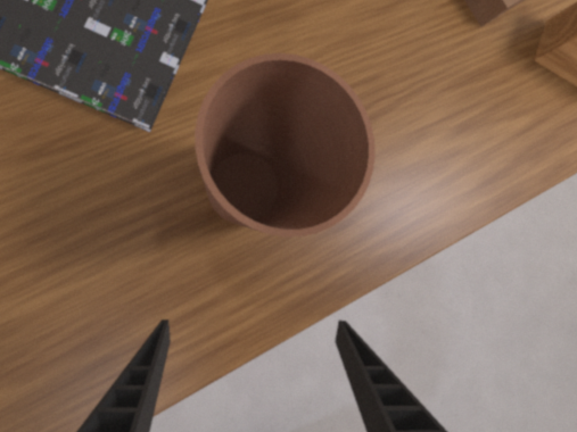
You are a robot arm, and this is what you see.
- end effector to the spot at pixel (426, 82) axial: 19 cm
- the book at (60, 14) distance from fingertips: 24 cm
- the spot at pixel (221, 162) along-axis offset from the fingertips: 12 cm
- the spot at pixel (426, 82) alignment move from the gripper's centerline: Right 16 cm and up 10 cm
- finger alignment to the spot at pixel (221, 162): Left 2 cm and up 5 cm
